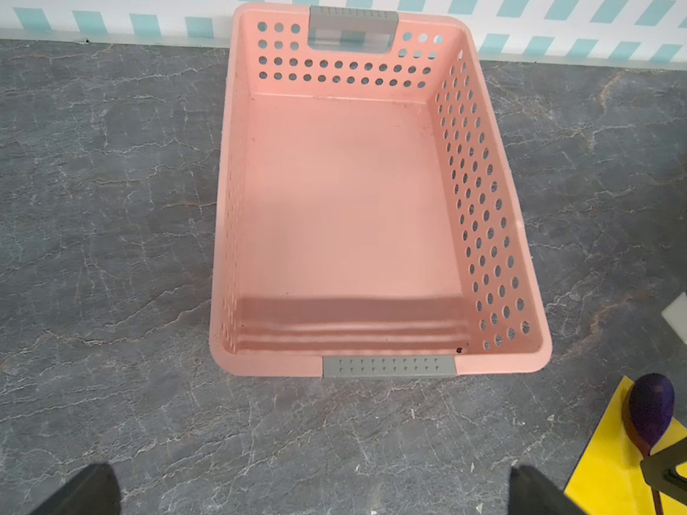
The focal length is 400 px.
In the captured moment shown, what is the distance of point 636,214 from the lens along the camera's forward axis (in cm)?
42.8

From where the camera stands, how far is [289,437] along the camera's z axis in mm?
286

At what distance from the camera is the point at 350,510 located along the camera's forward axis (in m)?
0.274

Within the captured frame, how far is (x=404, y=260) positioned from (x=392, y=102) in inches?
6.81

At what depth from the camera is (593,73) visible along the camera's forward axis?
509 mm

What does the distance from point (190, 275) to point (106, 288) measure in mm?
66

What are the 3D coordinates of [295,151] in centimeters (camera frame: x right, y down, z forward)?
(-4.8, -9.7, 38.5)

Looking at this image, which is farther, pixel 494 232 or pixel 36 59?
pixel 36 59

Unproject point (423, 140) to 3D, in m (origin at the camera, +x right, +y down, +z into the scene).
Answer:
(0.080, -0.112, 0.418)

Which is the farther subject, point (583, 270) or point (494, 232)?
point (583, 270)

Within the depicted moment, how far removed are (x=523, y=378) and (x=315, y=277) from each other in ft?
0.612

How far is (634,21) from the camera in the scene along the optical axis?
1.725 ft

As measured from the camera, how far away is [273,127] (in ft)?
1.286

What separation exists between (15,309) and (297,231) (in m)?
0.230

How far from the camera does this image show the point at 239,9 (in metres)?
0.337

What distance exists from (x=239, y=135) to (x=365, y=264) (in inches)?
5.84

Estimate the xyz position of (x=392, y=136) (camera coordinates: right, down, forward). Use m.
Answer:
(0.048, -0.115, 0.412)

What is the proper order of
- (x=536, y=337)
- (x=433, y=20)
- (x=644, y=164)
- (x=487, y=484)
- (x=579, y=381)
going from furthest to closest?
(x=644, y=164)
(x=433, y=20)
(x=579, y=381)
(x=487, y=484)
(x=536, y=337)

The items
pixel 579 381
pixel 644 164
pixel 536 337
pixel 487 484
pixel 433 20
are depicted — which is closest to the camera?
pixel 536 337

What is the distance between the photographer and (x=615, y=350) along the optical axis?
1.185ft

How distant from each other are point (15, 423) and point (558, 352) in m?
0.421

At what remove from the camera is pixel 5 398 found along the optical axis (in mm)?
261
